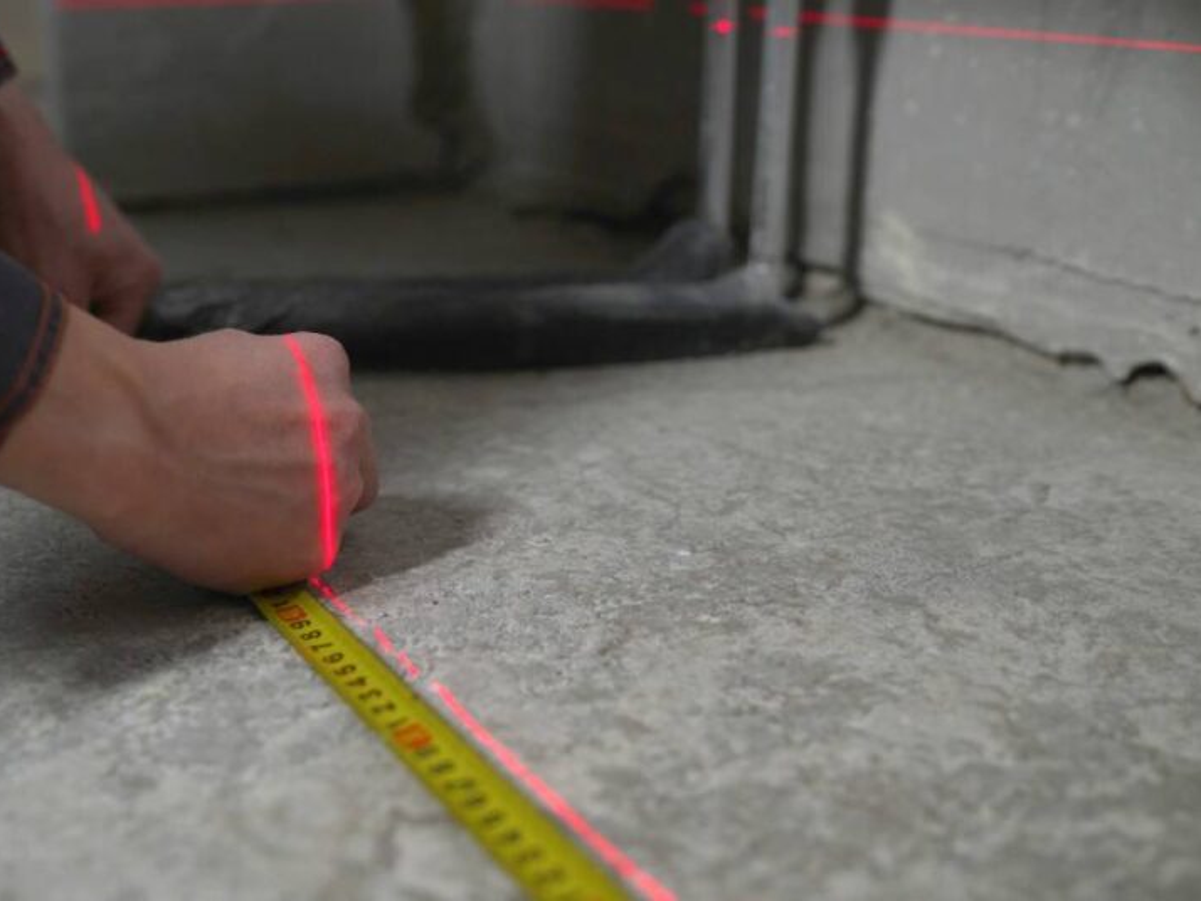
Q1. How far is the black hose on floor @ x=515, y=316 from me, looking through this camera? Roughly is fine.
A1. 106 centimeters.

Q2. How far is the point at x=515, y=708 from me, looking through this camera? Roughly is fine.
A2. 66 centimeters.

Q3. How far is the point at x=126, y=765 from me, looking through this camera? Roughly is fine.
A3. 63 centimeters.

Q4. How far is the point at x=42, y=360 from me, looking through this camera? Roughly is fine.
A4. 65 centimeters.

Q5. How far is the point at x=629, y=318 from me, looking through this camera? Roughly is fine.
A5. 108 centimeters.

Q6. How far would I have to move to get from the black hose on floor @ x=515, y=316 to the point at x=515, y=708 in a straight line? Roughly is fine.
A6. 43 centimeters.

